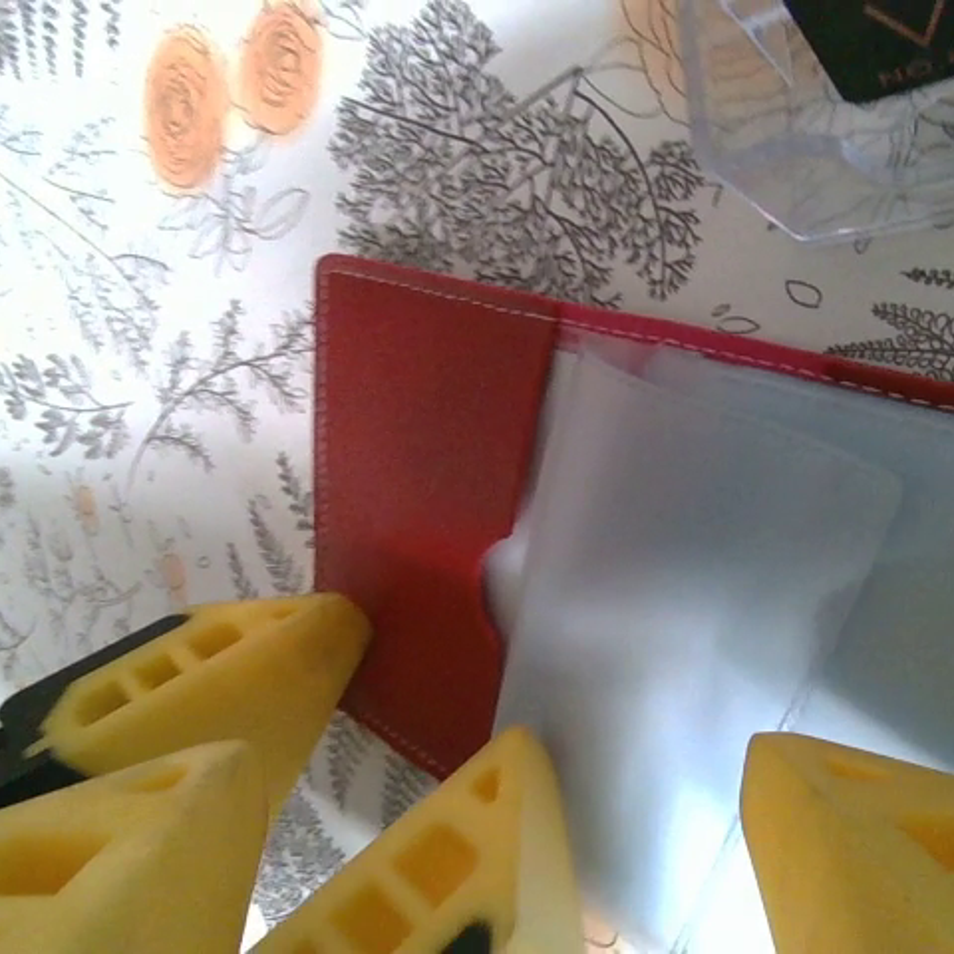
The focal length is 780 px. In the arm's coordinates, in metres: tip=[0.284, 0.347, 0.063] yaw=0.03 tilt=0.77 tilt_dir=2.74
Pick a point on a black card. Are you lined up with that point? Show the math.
Black card: at (879, 48)
Where the gripper would land, going straight down: (671, 668)
Error right in the picture: about 0.029 m
Error up in the picture: about 0.082 m
Picture right, in the arm's axes = (cos(yaw), sin(yaw)) = (cos(0.03), sin(0.03)) = (1.000, 0.030)
Picture up, in the arm's axes = (-sin(yaw), cos(yaw)) = (-0.030, 1.000)
Move = error right * picture right + error up * picture up = 0.029 * (1.000, 0.030) + 0.082 * (-0.030, 1.000) = (0.027, 0.083) m
Target = tip + move = (0.284, 0.347) + (0.027, 0.083) = (0.311, 0.430) m
Distance to move = sqrt(0.027^2 + 0.083^2) = 0.087 m
Lined up (within 0.02 m)? 0.087 >= 0.02, so no
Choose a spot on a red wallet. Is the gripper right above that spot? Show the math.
Red wallet: at (434, 362)
Where the gripper would land, going straight down: (671, 668)
Error right in the picture: about -0.052 m
Error up in the picture: about 0.049 m
Picture right, in the arm's axes = (cos(yaw), sin(yaw)) = (cos(0.03), sin(0.03)) = (1.000, 0.030)
Picture up, in the arm's axes = (-sin(yaw), cos(yaw)) = (-0.030, 1.000)
Move = error right * picture right + error up * picture up = -0.052 * (1.000, 0.030) + 0.049 * (-0.030, 1.000) = (-0.053, 0.047) m
Target = tip + move = (0.284, 0.347) + (-0.053, 0.047) = (0.231, 0.394) m
Distance to move = sqrt((-0.053)^2 + 0.047^2) = 0.071 m
Lined up (within 0.02 m)? 0.071 >= 0.02, so no
